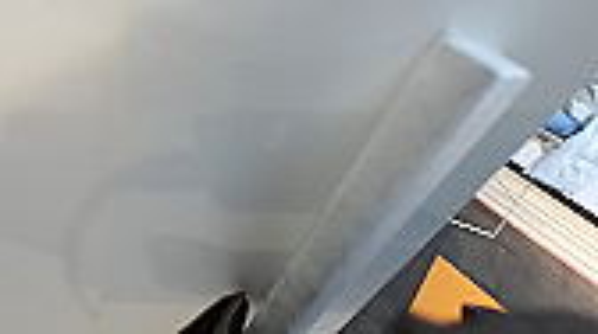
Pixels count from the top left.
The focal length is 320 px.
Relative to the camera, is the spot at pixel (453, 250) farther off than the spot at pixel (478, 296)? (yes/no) yes
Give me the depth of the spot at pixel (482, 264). 6.6 feet
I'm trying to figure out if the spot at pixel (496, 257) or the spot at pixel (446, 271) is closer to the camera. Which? the spot at pixel (446, 271)
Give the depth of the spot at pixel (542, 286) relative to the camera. 6.9 feet
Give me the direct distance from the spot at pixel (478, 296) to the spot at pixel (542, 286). 2.4 feet
